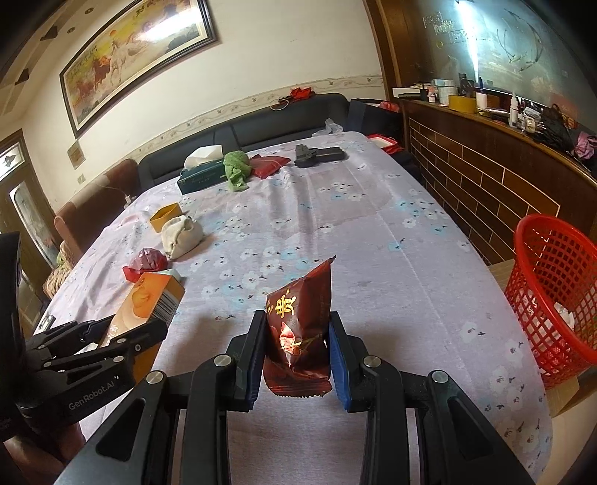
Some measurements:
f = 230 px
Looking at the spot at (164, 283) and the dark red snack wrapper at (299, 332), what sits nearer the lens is the dark red snack wrapper at (299, 332).
